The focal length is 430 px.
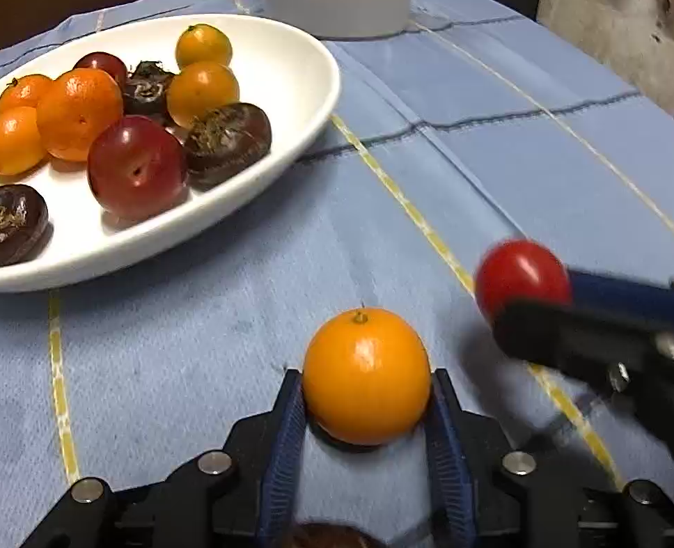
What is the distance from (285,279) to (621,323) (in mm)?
114

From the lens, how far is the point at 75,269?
0.12 m

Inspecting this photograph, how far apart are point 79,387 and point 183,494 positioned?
82 millimetres

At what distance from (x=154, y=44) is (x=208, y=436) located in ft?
0.92

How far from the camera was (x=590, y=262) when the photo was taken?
0.17 m

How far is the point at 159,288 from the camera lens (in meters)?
0.15

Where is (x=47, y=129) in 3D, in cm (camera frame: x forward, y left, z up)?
(16.3, 14.0, 6.9)

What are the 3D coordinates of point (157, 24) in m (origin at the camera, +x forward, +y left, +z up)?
(0.264, 0.138, 0.187)

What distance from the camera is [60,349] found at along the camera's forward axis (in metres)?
0.13

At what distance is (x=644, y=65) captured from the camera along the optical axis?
1.02m

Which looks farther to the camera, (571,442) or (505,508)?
(571,442)

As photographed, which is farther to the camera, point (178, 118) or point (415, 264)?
point (178, 118)

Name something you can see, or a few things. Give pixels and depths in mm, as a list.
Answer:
- white plate (302, 98): 211 mm

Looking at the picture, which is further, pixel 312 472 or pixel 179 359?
pixel 179 359

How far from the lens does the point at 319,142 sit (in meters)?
0.22

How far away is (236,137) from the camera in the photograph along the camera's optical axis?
164 mm

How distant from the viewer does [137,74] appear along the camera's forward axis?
19.7 centimetres

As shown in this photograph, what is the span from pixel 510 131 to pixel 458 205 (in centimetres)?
9.1
